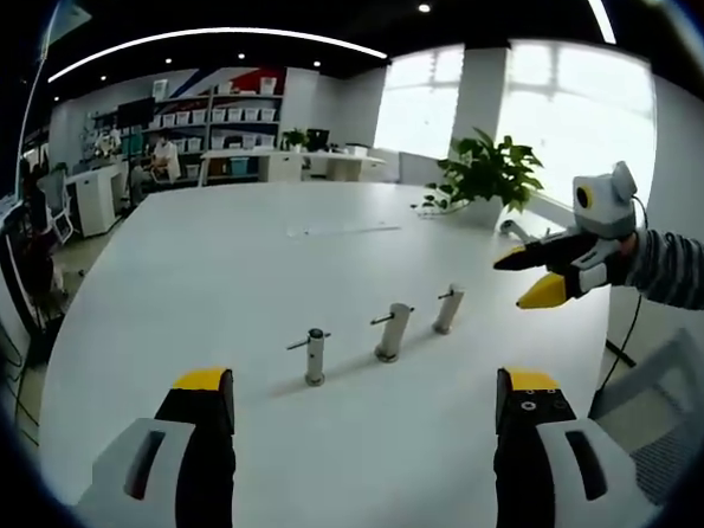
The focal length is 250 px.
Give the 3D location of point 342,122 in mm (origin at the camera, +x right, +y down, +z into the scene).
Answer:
(-233, -3208, 5058)

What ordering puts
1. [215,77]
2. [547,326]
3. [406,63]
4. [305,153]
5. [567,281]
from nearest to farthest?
[567,281]
[547,326]
[305,153]
[406,63]
[215,77]

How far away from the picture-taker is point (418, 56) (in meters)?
2.992

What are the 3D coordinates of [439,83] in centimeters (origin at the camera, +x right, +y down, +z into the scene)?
(125.4, -263.0, 279.6)

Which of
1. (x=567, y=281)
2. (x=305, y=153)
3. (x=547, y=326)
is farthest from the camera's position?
(x=305, y=153)

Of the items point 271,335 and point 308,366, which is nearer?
point 308,366

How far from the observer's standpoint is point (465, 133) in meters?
2.497

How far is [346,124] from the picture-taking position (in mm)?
4952

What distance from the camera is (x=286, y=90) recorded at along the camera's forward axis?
14.115 feet

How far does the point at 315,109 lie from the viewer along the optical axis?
15.533 feet

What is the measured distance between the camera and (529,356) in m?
0.259

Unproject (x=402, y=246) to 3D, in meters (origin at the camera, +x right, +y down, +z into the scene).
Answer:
(0.110, -0.037, 0.533)

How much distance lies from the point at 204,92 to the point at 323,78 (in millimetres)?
2666

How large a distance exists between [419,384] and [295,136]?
3.390 m

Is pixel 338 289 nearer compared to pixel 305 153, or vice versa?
pixel 338 289

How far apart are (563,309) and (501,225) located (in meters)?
0.522

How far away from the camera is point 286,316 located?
0.955ft

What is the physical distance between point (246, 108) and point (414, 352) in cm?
535.8

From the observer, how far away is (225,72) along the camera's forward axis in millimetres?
3628

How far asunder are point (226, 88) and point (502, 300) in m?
5.501

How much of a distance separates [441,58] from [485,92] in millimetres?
1209

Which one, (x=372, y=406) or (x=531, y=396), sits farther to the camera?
(x=372, y=406)

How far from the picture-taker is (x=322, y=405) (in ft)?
0.633
